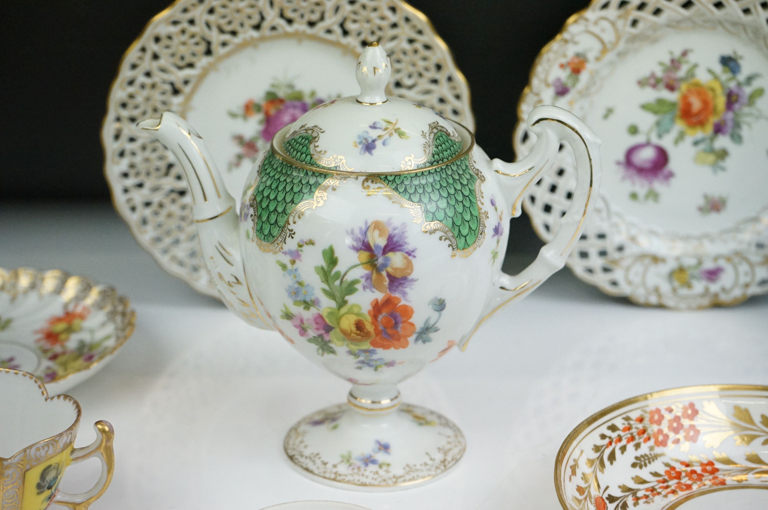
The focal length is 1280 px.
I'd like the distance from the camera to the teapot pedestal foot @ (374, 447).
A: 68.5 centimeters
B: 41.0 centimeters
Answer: A: 68.5 centimeters
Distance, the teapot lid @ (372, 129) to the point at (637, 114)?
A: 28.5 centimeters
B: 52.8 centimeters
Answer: A: 28.5 centimeters
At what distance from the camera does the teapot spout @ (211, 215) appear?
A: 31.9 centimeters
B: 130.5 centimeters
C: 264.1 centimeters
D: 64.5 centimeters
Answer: D: 64.5 centimeters
